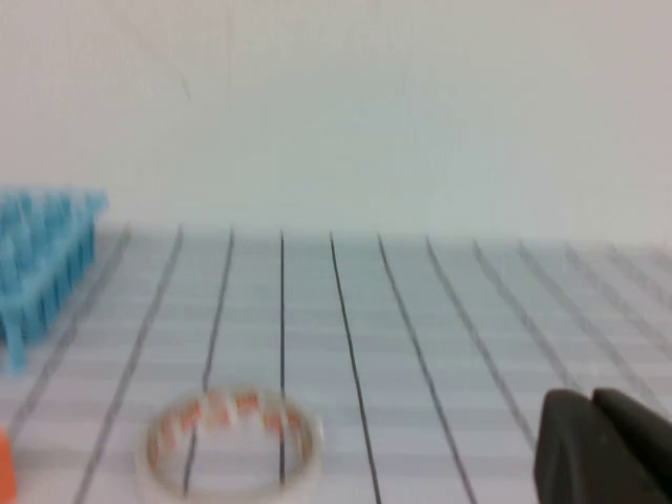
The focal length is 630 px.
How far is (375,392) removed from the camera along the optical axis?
0.409m

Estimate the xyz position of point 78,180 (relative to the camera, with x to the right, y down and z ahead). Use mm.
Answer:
(-235, -75, 602)

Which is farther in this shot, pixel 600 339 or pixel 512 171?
pixel 512 171

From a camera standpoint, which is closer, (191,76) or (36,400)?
(36,400)

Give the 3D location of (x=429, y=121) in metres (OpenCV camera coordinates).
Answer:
(0.096, -0.130, 0.599)

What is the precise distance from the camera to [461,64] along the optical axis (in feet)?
1.899

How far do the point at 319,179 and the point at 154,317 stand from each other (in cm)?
22.3

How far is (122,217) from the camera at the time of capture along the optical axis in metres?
0.621

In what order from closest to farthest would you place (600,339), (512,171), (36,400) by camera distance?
(36,400) → (600,339) → (512,171)

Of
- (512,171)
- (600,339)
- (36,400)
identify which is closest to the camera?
(36,400)

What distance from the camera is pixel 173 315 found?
479 mm

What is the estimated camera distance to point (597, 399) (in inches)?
4.21

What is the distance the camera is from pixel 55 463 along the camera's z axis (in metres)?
0.332

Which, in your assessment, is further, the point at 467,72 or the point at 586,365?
the point at 467,72

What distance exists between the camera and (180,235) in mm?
619

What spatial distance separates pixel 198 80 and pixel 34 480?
36.9cm

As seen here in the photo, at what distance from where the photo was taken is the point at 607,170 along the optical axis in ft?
2.078

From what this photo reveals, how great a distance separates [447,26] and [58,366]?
1.380ft

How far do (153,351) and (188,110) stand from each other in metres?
0.247

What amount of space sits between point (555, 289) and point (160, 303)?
1.132 feet

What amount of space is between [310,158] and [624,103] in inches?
11.85

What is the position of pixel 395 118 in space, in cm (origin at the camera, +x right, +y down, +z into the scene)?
(6.4, -13.3, 59.6)

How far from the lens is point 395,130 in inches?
23.67
